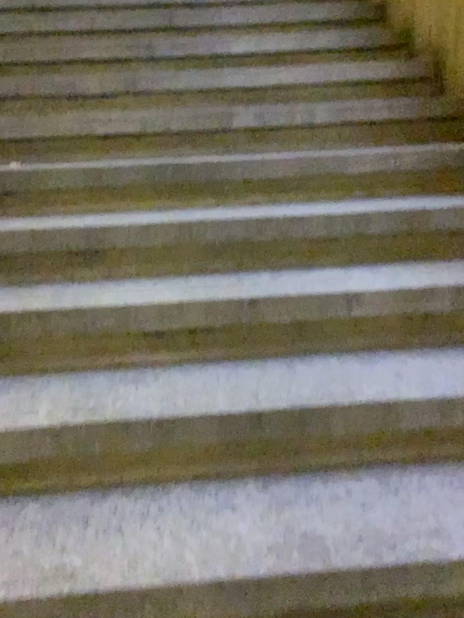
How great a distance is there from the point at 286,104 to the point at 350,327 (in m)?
1.17

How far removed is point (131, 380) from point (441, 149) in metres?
1.47

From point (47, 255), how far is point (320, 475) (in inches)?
39.9

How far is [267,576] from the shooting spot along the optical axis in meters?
1.30

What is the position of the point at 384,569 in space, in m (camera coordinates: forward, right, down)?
(1.33, 0.24, 0.42)

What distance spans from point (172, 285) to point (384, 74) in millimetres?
1531

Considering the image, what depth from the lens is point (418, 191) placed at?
7.84 ft

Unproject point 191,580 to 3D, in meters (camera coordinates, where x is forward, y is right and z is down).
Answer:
(1.29, -0.06, 0.43)

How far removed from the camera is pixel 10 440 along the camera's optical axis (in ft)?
5.24

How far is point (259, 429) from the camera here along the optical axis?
1626mm

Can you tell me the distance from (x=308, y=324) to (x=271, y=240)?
31cm

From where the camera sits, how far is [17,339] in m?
1.88

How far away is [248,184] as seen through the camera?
2488 millimetres

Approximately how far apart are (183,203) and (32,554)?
133 cm

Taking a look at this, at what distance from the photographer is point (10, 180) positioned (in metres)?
2.43

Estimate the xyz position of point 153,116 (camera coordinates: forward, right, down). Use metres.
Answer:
(2.73, -0.27, -0.67)

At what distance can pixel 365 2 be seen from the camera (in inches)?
148

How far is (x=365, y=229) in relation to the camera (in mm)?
2157
